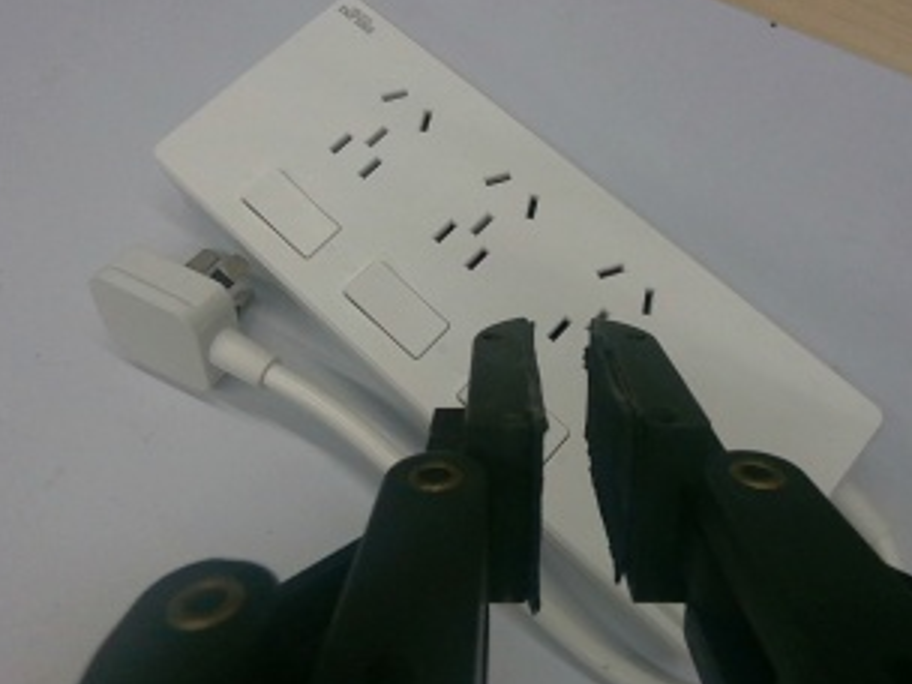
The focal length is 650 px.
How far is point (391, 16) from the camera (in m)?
0.246
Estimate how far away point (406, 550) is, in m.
0.062
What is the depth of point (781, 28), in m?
0.246
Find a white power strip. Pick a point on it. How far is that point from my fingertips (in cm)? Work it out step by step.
Where the fingertips would meet: pixel (554, 373), depth ≈ 11.2 cm
White power strip: pixel (421, 223), depth ≈ 19.1 cm
Forward = object depth − fingertip depth = 19.1 − 11.2 = 7.9 cm
Right of the fingertips ≈ -3.3 cm
Down from the fingertips ≈ -3.9 cm
Distance = √(forward² + right² + down²) = √(7.9² + (-3.3)² + (-3.9)²) = 9.4 cm
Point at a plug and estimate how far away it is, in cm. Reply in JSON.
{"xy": [169, 304], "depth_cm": 17.0}
